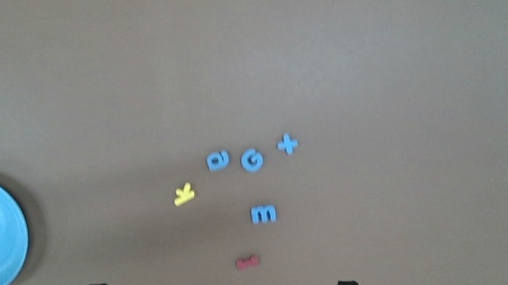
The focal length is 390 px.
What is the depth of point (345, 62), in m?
0.578
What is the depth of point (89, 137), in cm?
59.4
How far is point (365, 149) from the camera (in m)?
0.590
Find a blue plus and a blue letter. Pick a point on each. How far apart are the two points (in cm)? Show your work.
Blue plus: pixel (288, 144), depth ≈ 59.0 cm
Blue letter: pixel (263, 214), depth ≈ 59.8 cm
Difference in the image plane ≈ 11.4 cm
Depth difference = 59.8 - 59.0 = 0.8 cm
Distance = √(difference in the image plane² + depth difference²) = √(11.4² + 0.8²) = 11.4 cm
